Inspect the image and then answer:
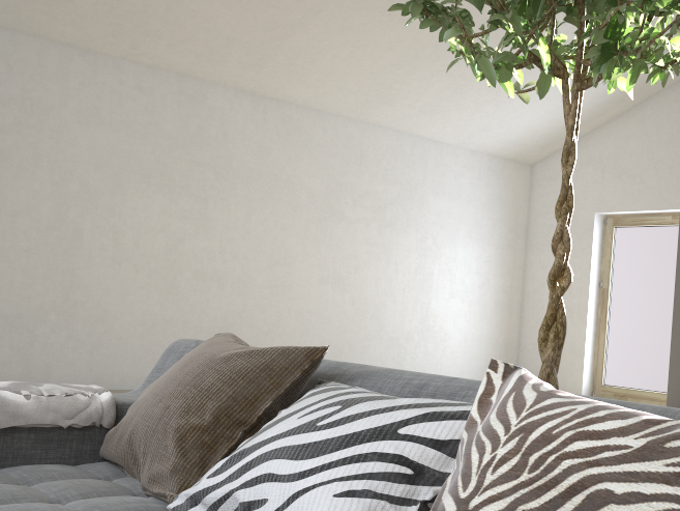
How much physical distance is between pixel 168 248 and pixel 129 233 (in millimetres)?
374

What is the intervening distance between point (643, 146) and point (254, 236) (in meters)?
4.43

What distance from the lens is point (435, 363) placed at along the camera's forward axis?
10.2m

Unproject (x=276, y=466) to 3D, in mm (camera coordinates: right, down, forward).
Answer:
(-100, 335, 1453)

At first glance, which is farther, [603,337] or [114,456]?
[603,337]

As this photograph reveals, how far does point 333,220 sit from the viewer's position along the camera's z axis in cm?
929

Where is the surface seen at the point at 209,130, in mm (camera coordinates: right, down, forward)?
(-1164, -1120, 8424)

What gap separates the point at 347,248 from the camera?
9397 millimetres

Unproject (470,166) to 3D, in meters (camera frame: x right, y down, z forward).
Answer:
(1.50, -1.02, 10.51)

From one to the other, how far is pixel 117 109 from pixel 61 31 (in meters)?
0.75

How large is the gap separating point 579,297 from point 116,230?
5.32m

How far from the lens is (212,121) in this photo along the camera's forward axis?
845 cm

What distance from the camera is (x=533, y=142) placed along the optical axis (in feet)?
34.7

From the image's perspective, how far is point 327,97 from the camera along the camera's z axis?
8.99 meters

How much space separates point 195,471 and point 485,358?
9211 millimetres

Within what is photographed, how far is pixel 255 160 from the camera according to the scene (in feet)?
28.6

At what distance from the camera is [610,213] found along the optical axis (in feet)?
33.6

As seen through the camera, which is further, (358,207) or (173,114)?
(358,207)

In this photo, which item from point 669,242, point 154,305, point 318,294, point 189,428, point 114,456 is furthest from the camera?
point 669,242

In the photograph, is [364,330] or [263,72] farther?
[364,330]

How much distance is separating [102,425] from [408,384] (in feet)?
2.65

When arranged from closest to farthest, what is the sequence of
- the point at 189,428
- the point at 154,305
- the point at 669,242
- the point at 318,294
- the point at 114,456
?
1. the point at 189,428
2. the point at 114,456
3. the point at 154,305
4. the point at 318,294
5. the point at 669,242

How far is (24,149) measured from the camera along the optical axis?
742cm
